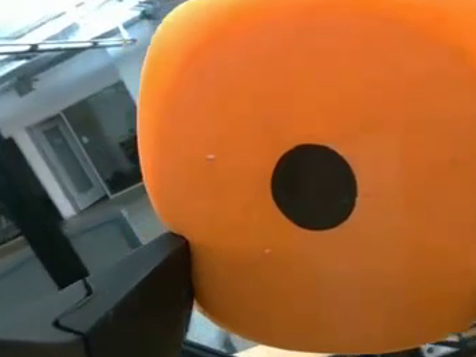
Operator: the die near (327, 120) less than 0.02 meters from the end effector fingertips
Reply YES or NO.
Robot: NO
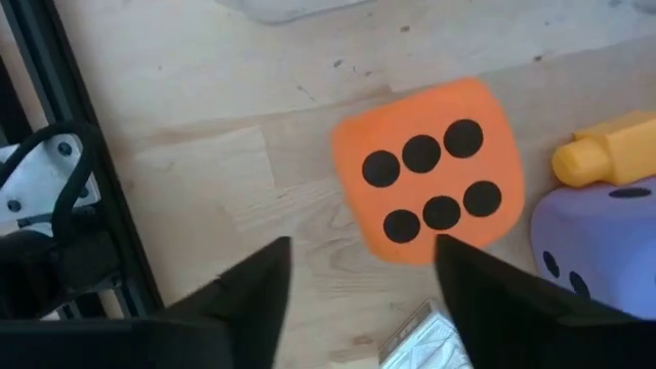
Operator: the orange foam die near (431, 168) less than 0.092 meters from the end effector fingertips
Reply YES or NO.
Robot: YES
